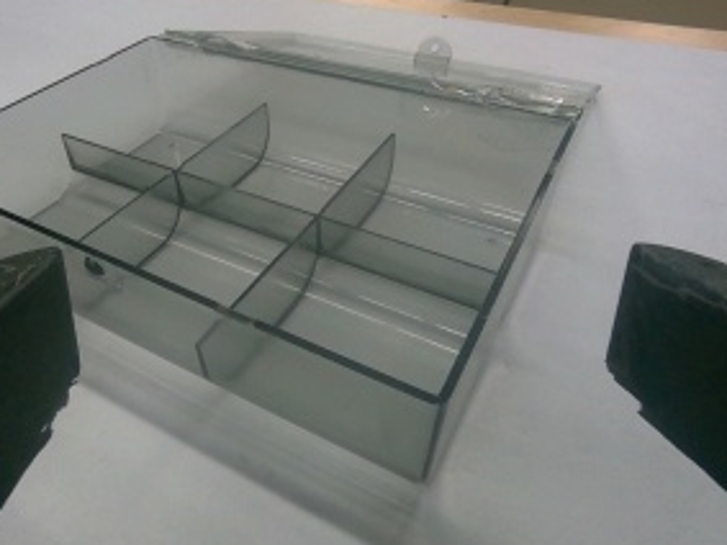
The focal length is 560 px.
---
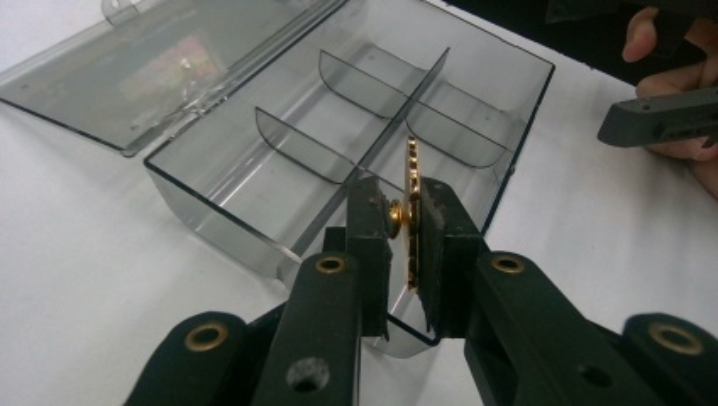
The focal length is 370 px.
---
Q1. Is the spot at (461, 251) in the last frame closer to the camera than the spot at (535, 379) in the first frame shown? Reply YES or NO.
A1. YES

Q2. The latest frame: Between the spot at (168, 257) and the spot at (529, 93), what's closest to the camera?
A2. the spot at (168, 257)

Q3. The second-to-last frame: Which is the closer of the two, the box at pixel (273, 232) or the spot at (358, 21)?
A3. the box at pixel (273, 232)

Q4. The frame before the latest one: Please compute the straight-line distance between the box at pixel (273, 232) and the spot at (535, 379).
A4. 10.0 cm

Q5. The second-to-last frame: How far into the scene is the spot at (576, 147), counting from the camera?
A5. 26.4 cm

